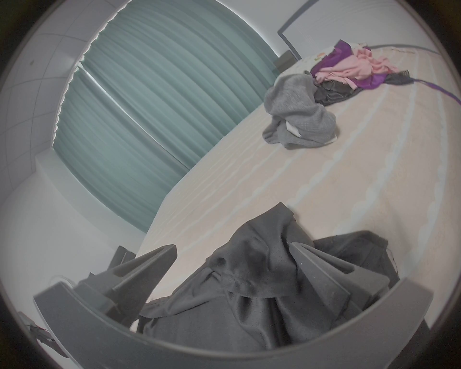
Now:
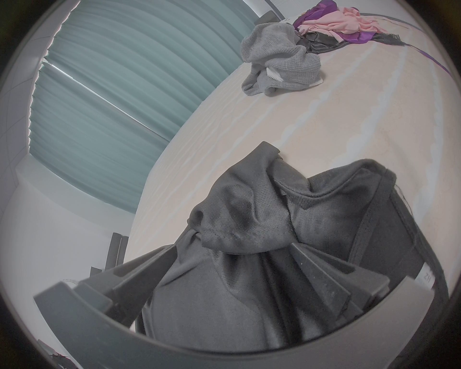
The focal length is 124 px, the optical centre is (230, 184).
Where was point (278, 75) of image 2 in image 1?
[296, 130]
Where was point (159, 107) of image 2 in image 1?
[183, 136]
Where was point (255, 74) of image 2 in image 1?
[275, 124]
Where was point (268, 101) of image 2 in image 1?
[286, 153]
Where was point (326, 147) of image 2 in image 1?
[334, 211]
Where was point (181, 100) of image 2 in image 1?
[203, 132]
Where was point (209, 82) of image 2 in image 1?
[230, 117]
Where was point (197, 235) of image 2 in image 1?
[213, 274]
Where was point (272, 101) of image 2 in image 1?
[290, 155]
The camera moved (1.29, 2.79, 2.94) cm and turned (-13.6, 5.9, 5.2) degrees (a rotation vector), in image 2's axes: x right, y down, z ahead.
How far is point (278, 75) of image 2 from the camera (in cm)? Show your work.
In image 1: (296, 130)
Lens distortion: too large to triangulate
Depth ≈ 16.2 cm
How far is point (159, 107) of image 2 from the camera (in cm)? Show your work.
In image 1: (183, 136)
Lens distortion: too large to triangulate
Depth ≈ 106.4 cm
